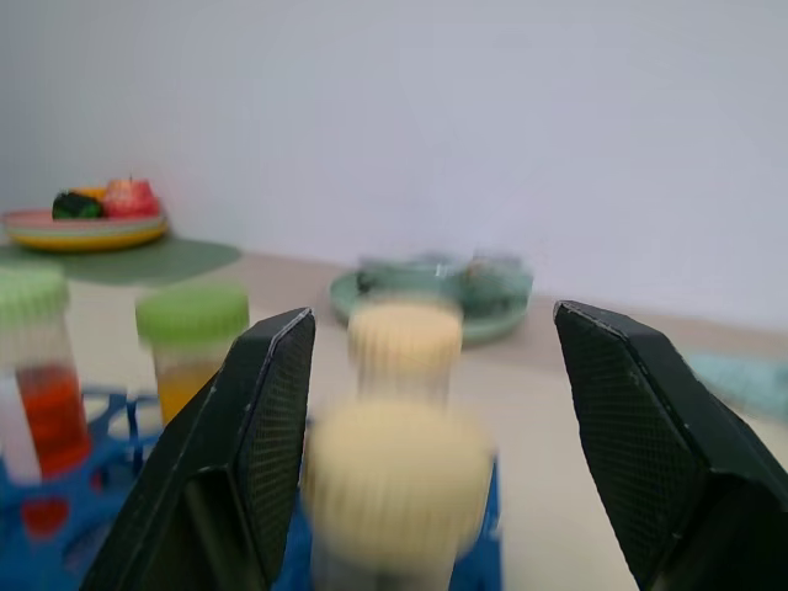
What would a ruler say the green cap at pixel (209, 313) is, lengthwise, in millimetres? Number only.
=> 33
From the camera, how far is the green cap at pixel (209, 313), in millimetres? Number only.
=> 150
